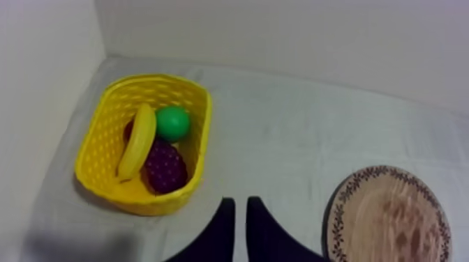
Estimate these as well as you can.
<question>open gripper how much for the round green fruit? Tell me briefly.</question>
<answer>Approximately 5.9 centimetres.</answer>
<question>Work out how far the banana is from the camera's viewpoint. Tell me briefly.</question>
<answer>Around 41.0 centimetres.</answer>
<question>What's the distance to the round green fruit from the camera position? Tell me briefly.</question>
<answer>Roughly 44.7 centimetres from the viewpoint.</answer>
